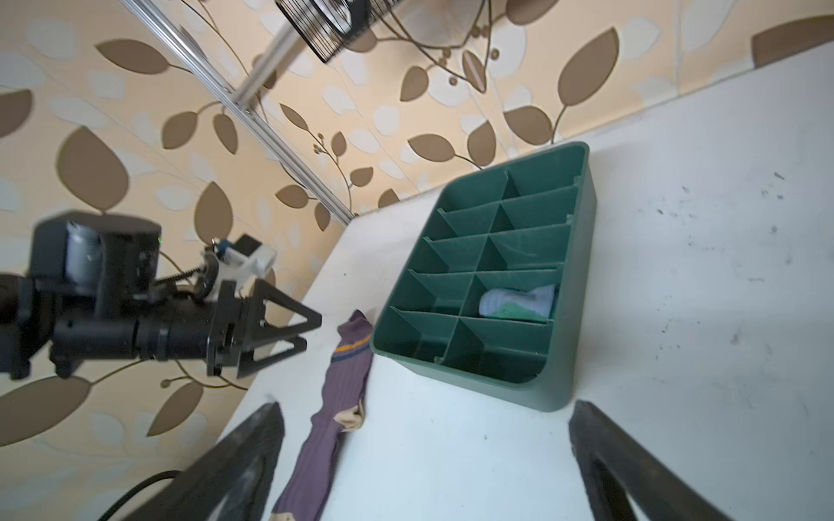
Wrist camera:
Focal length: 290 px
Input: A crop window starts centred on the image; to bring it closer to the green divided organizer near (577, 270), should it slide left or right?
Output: right
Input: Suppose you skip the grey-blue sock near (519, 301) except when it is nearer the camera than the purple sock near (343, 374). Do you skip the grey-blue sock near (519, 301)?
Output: no
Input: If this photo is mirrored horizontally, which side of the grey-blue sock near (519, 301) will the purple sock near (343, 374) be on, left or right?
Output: right
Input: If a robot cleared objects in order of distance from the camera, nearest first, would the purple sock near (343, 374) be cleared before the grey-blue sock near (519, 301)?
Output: no
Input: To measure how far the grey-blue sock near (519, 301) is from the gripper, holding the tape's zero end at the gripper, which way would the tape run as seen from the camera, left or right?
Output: right
